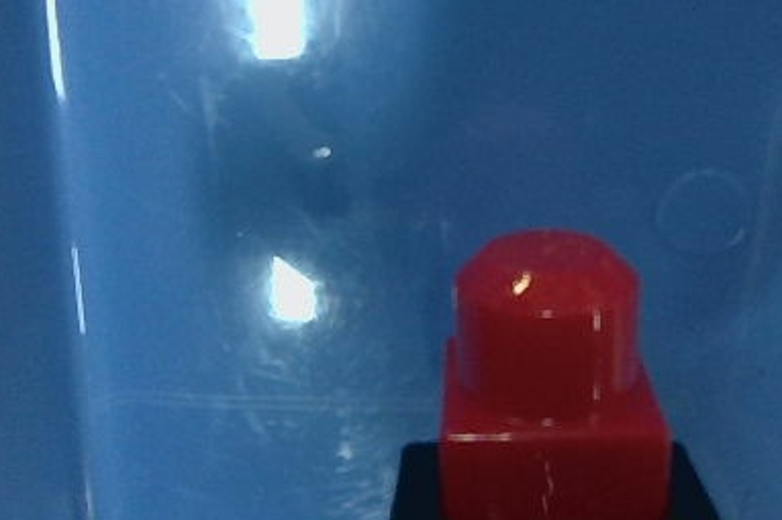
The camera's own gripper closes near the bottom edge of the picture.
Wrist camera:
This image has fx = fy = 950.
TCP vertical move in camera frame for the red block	Up.
